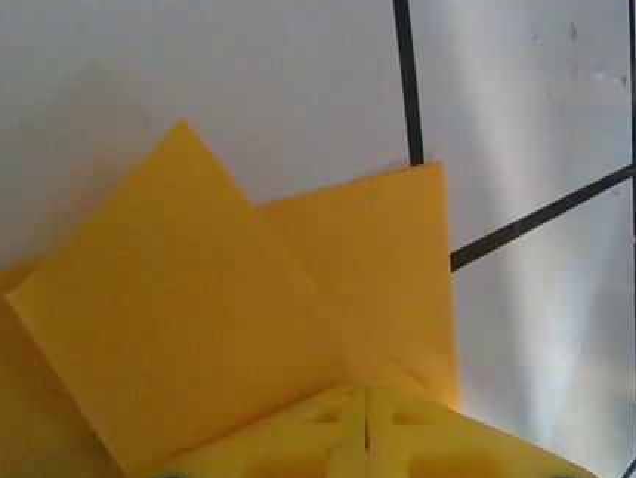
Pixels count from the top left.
Between point (21, 105) and point (382, 98), the greater distance from the camera belongs to point (382, 98).
Point (580, 301) has a depth from the camera of 15.4 cm.
Measured from the camera, point (243, 166) is 8.0 cm away.
The distance from the camera to point (382, 351) is 9.7 cm.
The camera sees point (250, 428) at a depth of 7.8 cm.
